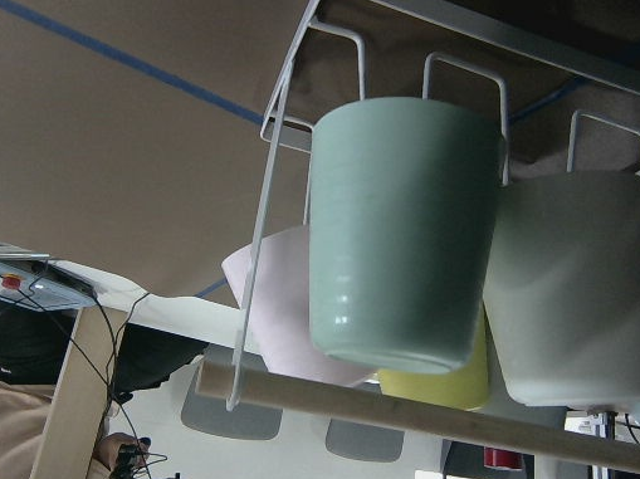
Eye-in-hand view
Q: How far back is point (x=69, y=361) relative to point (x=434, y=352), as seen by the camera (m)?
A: 1.030 m
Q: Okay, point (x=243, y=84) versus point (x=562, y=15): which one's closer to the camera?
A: Point (x=562, y=15)
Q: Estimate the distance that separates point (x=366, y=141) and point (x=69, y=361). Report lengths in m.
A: 1.186 m
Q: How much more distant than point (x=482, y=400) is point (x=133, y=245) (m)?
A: 0.277 m
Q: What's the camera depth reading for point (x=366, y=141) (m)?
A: 0.198 m
